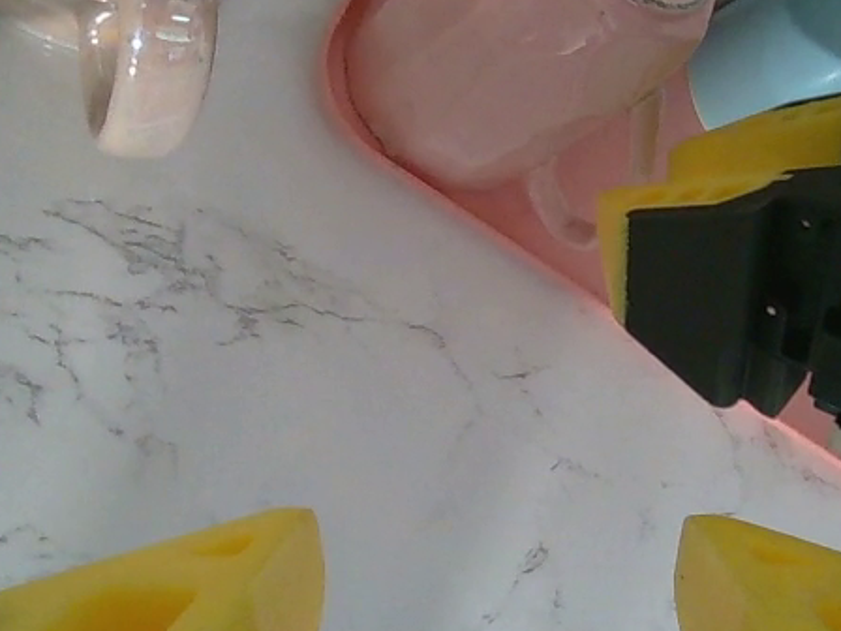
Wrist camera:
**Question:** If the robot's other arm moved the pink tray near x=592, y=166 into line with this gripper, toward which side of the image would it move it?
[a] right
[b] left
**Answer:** b

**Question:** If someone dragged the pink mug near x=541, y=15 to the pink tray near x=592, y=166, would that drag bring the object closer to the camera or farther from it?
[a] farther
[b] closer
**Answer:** a

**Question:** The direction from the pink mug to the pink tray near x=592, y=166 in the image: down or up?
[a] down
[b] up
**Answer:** a

